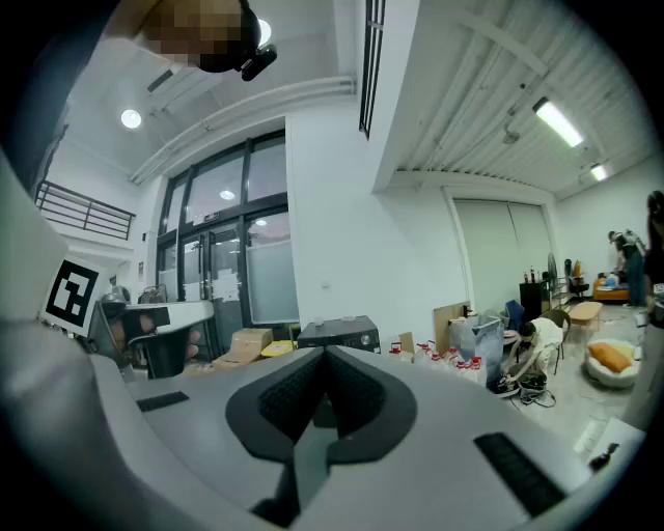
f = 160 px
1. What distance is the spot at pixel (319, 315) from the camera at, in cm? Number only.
181.5
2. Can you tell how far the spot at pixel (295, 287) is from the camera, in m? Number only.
2.210
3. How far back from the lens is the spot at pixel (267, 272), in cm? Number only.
226.4
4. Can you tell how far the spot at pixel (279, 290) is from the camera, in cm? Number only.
222.2
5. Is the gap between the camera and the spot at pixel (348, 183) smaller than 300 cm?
yes
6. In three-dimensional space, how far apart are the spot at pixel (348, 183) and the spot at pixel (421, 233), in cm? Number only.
117.6
